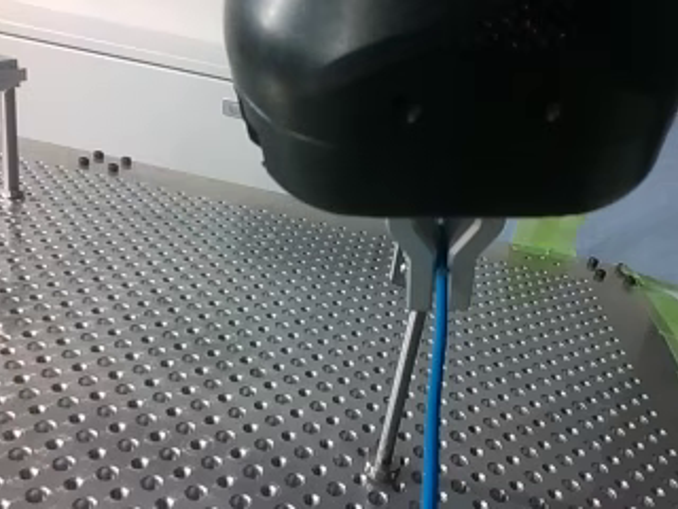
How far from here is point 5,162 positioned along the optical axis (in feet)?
1.82

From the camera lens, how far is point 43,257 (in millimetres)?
473

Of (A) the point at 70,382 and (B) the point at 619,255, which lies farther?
(B) the point at 619,255

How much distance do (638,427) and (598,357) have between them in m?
0.09

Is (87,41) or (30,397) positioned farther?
(87,41)

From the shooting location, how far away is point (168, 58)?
113.6 cm

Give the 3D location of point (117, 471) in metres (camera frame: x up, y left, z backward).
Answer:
(-0.097, 0.099, -0.294)

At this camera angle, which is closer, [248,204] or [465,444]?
[465,444]

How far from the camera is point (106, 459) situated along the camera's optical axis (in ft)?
0.98

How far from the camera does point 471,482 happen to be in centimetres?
31.9

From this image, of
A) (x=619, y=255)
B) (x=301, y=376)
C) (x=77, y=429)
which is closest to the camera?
(x=77, y=429)

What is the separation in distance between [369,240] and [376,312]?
0.15m

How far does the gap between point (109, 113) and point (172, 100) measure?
0.12 meters

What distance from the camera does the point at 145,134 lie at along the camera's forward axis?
1.18m

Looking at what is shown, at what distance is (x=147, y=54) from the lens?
44.82 inches

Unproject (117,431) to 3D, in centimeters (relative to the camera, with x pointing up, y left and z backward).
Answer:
(-8.6, 10.7, -32.2)

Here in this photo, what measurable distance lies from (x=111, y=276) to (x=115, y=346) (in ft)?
0.30

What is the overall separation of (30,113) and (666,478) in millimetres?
1183

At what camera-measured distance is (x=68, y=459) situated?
29.8 centimetres

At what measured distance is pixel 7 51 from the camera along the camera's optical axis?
1162 millimetres

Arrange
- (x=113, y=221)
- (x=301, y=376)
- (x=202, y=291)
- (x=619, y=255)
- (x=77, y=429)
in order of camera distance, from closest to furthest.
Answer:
(x=77, y=429)
(x=301, y=376)
(x=202, y=291)
(x=113, y=221)
(x=619, y=255)

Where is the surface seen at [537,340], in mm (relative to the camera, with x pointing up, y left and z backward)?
(-65, -150, -476)

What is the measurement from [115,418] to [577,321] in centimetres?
36.4
